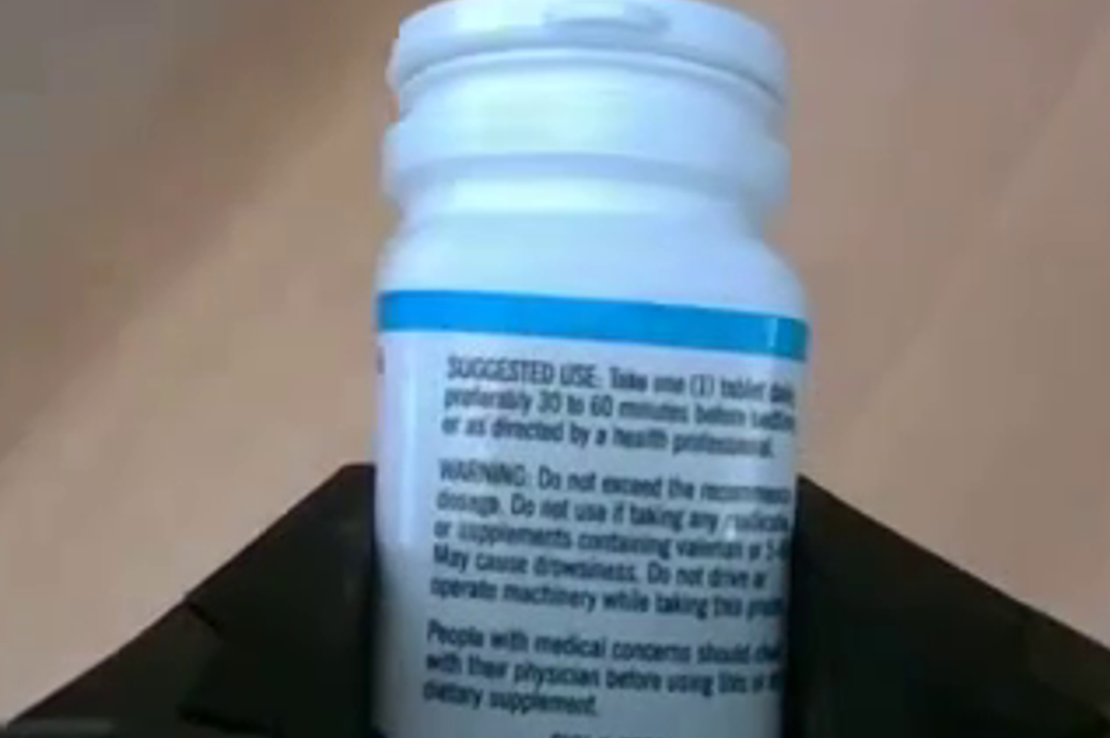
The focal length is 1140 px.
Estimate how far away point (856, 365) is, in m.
0.244
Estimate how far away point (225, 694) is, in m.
0.066
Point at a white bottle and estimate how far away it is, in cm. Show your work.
Location: (586, 456)
Opposite edges: (376, 469), (792, 485)
Apparent size = √((792 − 376)² + (485 − 469)²) = 416 px
Actual size ≈ 3.3 cm
Depth = focal length × actual size ÷ apparent size = 1140 × 3.3 ÷ 416 = 9.0 cm
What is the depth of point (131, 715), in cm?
6.3
